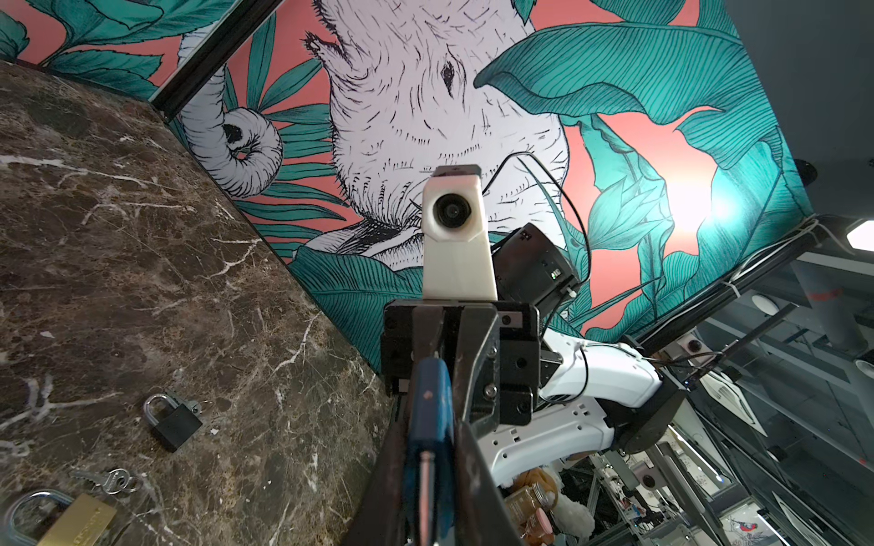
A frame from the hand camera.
**Question:** Exercise: find the lateral displacement from the fingertips to the key at (116,482).
**Answer:** 9.4 in left

**Question:** If the gripper were to line up with the padlock at (174,429), would it shift left or right?
**Answer:** Left

**Question:** Along the gripper frame's vertical axis, how far is the key at (116,482) from where the gripper points?
**Answer:** 6.3 in down

**Question:** How far is the key at (116,482) beyond where the jaws currently end, along the gripper axis?
**Answer:** 3.2 in

